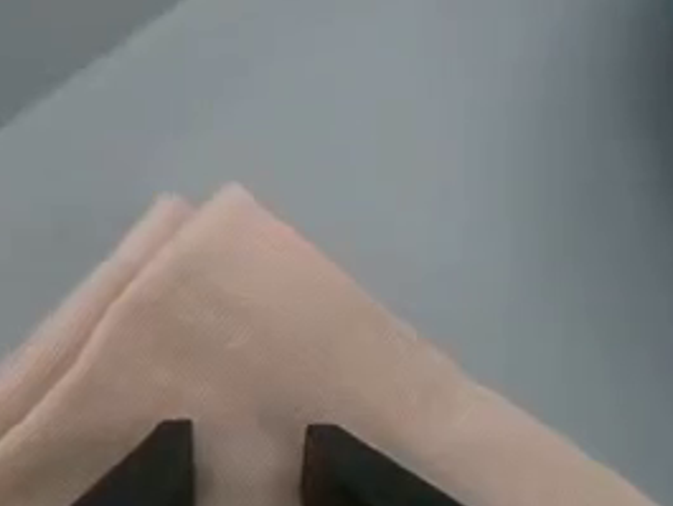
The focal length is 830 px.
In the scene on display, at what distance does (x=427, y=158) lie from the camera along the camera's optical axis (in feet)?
0.475

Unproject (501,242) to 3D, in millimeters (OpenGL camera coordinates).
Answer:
(25, 1, -139)

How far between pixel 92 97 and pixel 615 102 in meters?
0.094

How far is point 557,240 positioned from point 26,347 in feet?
0.282

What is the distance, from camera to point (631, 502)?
111mm

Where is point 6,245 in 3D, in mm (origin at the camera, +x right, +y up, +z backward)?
(-48, 1, -114)

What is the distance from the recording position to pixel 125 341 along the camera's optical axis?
0.106 metres

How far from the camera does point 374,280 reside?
0.422 feet

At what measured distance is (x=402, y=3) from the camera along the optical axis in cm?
16.6

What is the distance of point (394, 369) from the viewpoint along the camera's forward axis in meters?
0.113

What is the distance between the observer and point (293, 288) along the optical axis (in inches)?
4.51

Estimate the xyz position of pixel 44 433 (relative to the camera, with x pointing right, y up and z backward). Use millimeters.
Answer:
(-37, -23, -98)

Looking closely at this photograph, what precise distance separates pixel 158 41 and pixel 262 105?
2.3 cm

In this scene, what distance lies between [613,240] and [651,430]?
0.033 metres

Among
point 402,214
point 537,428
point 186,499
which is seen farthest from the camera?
point 402,214

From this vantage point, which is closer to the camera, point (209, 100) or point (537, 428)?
point (537, 428)

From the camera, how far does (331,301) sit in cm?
11.5

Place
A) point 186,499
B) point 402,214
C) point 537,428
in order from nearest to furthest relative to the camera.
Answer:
point 186,499
point 537,428
point 402,214

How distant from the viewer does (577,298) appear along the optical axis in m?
0.136

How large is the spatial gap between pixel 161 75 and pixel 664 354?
0.092 m

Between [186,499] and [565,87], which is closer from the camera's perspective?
[186,499]

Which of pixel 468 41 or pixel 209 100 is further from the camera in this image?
pixel 468 41

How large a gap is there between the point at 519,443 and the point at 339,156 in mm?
55
